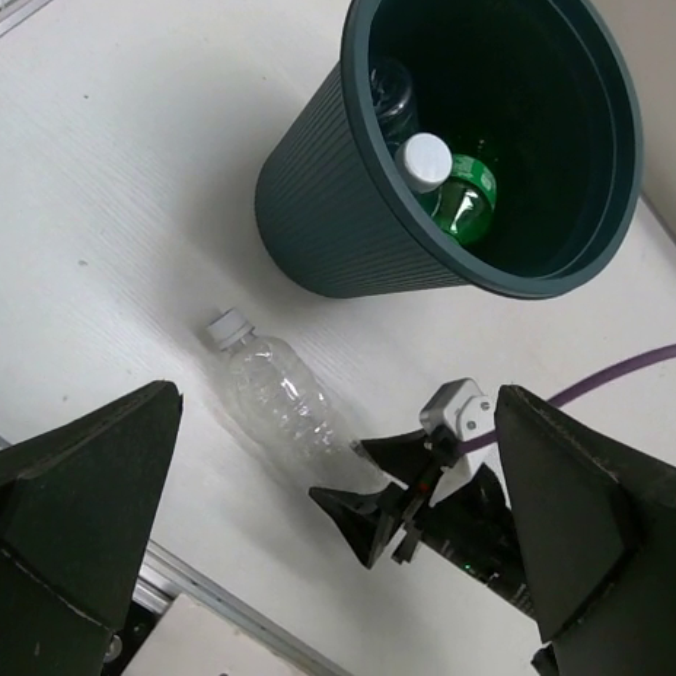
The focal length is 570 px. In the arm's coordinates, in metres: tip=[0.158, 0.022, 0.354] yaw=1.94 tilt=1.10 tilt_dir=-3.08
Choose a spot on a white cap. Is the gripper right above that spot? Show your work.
White cap: at (421, 159)
Where the gripper would land: (124, 403)
Error right in the image ≈ 0.116 m
Error up in the image ≈ 0.136 m
Image right, in the arm's axes = (cos(yaw), sin(yaw)) = (cos(1.94), sin(1.94)) = (-0.361, 0.933)
Image up, in the arm's axes = (-sin(yaw), cos(yaw)) = (-0.933, -0.361)
Move = error right * image right + error up * image up = 0.116 * (-0.361, 0.933) + 0.136 * (-0.933, -0.361) = (-0.169, 0.059) m
New position = tip + move = (0.158, 0.022) + (-0.169, 0.059) = (-0.011, 0.081) m
Length of the move = sqrt((-0.169)^2 + 0.059^2) = 0.179 m
Lined up (within 0.02 m)? 0.179 >= 0.02, so no
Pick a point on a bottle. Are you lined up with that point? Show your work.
Bottle: at (276, 398)
Where the gripper would land: (124, 403)
Error right in the image ≈ 0.125 m
Error up in the image ≈ 0.005 m
Image right, in the arm's axes = (cos(yaw), sin(yaw)) = (cos(1.94), sin(1.94)) = (-0.361, 0.933)
Image up, in the arm's axes = (-sin(yaw), cos(yaw)) = (-0.933, -0.361)
Move = error right * image right + error up * image up = 0.125 * (-0.361, 0.933) + 0.005 * (-0.933, -0.361) = (-0.050, 0.115) m
New position = tip + move = (0.158, 0.022) + (-0.050, 0.115) = (0.108, 0.137) m
Length of the move = sqrt((-0.050)^2 + 0.115^2) = 0.125 m
Lined up (within 0.02 m)? 0.125 >= 0.02, so no
